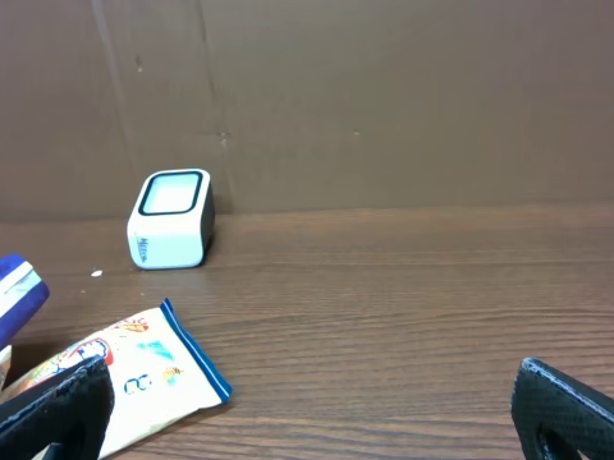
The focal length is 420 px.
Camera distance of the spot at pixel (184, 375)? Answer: 32 cm
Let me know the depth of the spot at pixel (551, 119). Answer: 57 cm
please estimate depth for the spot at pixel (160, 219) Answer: 50 cm
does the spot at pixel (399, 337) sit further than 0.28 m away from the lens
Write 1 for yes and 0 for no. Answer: 1
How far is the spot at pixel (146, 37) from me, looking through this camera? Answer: 55 cm
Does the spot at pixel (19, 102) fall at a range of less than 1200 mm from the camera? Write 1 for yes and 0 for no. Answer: 1
